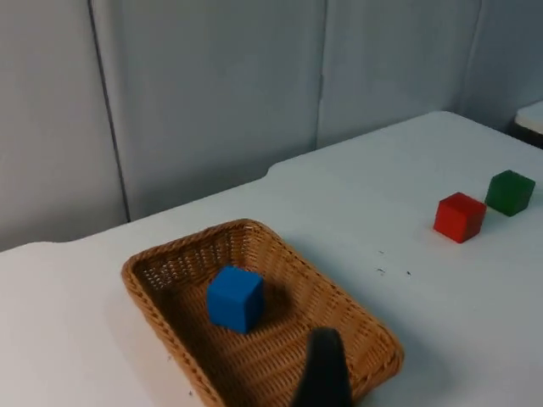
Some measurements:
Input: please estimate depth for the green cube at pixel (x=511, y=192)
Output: 81.9 cm
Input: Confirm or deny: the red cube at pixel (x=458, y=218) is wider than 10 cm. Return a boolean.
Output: False
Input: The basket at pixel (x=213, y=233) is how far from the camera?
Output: 66.5 cm
